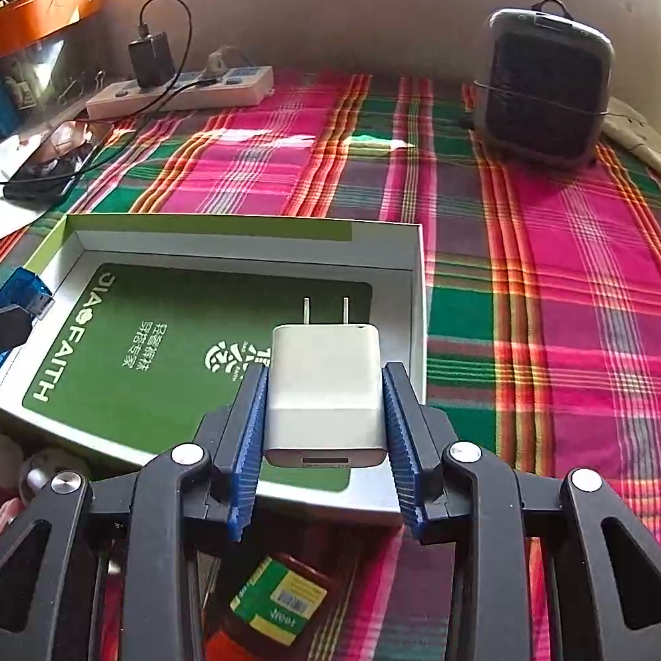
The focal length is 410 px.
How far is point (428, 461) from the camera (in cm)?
7.2
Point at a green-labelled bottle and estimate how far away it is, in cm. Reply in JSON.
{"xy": [280, 602], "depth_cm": 10.0}
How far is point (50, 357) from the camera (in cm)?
20.5
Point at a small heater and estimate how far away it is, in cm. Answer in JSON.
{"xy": [546, 86], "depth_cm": 26.9}
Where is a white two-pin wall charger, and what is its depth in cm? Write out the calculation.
Pixel: (323, 392)
Edges: (268, 383), (380, 383)
Apparent span = 380 - 268 = 112 px
Real span ≈ 3.1 cm
Distance = focal length * real span / apparent span = 410 * 3.1 / 112 = 11.3 cm
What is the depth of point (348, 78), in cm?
47.9
